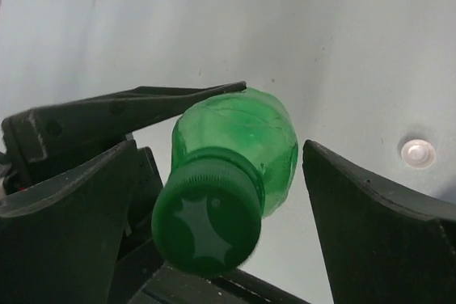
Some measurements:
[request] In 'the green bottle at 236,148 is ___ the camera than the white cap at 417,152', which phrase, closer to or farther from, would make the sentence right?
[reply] closer to
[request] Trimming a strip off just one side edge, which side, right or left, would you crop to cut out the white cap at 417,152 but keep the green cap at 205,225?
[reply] right
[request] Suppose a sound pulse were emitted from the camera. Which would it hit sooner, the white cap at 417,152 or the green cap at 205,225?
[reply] the green cap
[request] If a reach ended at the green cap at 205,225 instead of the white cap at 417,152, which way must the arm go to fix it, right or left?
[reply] right
